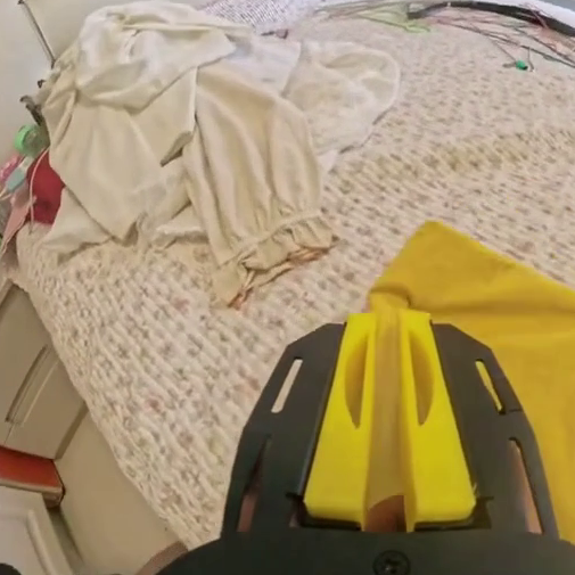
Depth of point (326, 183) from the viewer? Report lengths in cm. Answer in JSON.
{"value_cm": 34.4}
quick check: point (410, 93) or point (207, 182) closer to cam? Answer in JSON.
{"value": "point (207, 182)"}
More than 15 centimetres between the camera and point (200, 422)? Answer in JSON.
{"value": true}
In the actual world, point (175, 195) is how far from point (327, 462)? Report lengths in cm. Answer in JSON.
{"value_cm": 33.9}
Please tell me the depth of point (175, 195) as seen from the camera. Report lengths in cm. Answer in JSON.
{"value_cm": 34.5}
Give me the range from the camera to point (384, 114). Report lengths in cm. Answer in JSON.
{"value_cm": 42.3}
